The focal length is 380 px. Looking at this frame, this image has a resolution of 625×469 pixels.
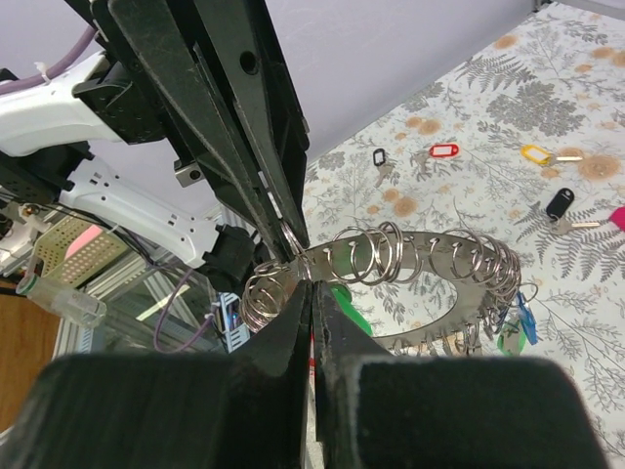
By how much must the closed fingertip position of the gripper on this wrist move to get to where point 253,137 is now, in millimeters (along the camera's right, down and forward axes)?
(-25, -60, 8)

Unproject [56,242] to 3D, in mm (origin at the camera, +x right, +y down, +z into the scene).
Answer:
(-774, 12, 1127)

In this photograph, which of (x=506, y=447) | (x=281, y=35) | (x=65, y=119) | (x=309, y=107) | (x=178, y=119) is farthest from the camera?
(x=309, y=107)

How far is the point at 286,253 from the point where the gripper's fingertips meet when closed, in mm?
19

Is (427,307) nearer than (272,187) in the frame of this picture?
No

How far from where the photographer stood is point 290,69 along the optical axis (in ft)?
2.417

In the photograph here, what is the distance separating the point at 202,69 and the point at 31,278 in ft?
2.649

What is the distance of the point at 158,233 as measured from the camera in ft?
1.682

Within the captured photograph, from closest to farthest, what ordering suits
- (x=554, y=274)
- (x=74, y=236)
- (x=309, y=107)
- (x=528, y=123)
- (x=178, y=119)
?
(x=178, y=119)
(x=554, y=274)
(x=528, y=123)
(x=309, y=107)
(x=74, y=236)

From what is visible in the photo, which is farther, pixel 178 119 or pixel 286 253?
pixel 178 119

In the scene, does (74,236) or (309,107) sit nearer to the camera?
(309,107)

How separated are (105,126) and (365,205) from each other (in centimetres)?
43.9

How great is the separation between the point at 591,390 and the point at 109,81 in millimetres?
511

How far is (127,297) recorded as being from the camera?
0.895 metres

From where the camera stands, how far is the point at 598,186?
0.489m

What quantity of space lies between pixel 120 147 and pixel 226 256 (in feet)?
1.215

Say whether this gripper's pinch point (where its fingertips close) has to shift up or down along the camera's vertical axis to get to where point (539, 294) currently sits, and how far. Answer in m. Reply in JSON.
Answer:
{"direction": "down", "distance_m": 0.048}

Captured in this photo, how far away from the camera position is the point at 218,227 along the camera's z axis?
56.2 cm

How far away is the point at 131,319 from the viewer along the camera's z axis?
33.10 inches

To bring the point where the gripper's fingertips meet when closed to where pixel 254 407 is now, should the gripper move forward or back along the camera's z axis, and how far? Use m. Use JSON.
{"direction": "back", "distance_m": 0.113}

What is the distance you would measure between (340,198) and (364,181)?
5.5 cm

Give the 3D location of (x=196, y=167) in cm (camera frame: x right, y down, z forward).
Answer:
(-6.6, -4.0, 21.2)

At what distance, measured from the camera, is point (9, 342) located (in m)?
1.904

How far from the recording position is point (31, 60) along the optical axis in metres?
0.605

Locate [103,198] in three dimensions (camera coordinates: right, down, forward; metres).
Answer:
(-0.267, -0.050, 0.475)

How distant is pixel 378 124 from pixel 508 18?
36.7 centimetres

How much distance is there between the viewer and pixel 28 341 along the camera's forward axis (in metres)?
1.984
